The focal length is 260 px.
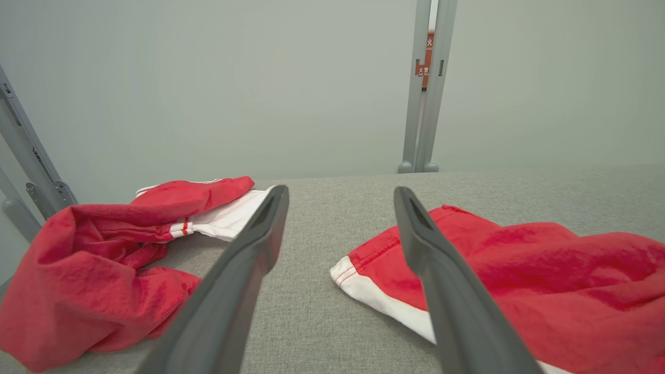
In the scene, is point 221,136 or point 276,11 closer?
point 276,11

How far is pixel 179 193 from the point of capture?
1.042ft

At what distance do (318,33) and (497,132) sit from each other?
0.51m

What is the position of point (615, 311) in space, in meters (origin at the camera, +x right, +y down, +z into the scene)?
(0.180, 0.080, 0.158)

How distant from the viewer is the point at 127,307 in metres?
0.17

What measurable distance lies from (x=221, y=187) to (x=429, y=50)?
53.1 cm

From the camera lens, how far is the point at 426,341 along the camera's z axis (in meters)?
0.19

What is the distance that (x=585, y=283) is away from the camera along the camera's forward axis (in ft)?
0.63

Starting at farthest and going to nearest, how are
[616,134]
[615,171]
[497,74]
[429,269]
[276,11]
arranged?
[616,134]
[497,74]
[276,11]
[615,171]
[429,269]

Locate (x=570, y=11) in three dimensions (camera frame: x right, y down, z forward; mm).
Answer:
(514, -380, 527)

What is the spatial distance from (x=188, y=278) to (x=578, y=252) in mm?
321

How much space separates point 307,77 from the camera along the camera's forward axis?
60.3cm

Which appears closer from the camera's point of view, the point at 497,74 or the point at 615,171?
the point at 615,171

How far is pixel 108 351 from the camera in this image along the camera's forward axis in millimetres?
186

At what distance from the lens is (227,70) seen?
23.25 inches

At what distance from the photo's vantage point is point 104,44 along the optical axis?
1.815ft

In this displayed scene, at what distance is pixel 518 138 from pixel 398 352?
0.70 meters
